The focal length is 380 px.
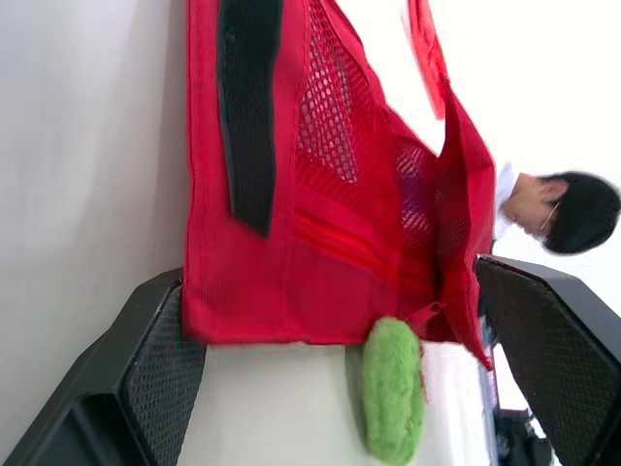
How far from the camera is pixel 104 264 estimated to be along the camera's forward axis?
0.08m

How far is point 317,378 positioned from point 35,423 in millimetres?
111

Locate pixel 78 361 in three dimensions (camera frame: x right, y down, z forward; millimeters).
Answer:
(-40, 22, 65)

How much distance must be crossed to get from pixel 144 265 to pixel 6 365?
0.097ft

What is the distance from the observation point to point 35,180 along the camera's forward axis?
0.07m

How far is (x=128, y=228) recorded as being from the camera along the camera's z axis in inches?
3.29

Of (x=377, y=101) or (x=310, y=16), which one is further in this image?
(x=377, y=101)

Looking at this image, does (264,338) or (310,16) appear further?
(310,16)

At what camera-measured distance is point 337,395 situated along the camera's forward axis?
0.542 feet

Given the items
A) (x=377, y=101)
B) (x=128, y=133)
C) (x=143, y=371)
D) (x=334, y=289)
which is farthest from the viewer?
(x=377, y=101)

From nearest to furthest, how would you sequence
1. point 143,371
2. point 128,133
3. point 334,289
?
point 143,371, point 128,133, point 334,289

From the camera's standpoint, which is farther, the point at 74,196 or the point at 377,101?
the point at 377,101

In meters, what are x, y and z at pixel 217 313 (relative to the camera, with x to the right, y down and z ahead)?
(-0.021, 0.017, 0.084)

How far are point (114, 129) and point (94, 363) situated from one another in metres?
0.05

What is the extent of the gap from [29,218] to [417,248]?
0.660 feet

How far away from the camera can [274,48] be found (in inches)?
4.33

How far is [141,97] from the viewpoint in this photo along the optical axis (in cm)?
9.3

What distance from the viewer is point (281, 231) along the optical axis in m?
0.11

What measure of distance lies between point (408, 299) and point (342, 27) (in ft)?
0.48

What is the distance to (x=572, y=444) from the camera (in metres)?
0.06

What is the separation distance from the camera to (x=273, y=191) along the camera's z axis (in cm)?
10.5

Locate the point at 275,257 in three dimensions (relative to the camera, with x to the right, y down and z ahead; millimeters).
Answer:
(-10, 6, 105)

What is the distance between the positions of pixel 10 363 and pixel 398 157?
0.663 ft
